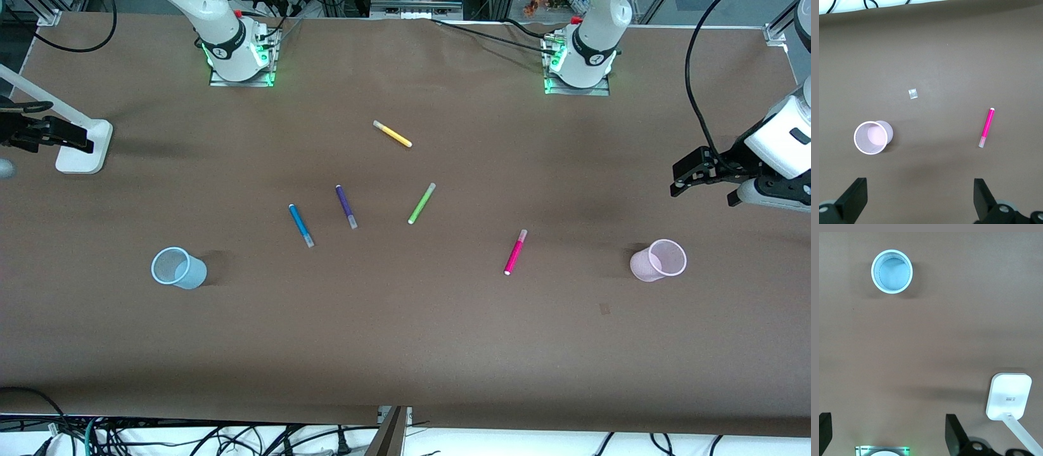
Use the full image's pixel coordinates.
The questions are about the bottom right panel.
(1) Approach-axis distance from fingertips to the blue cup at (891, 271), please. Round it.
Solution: Roughly 0.37 m.
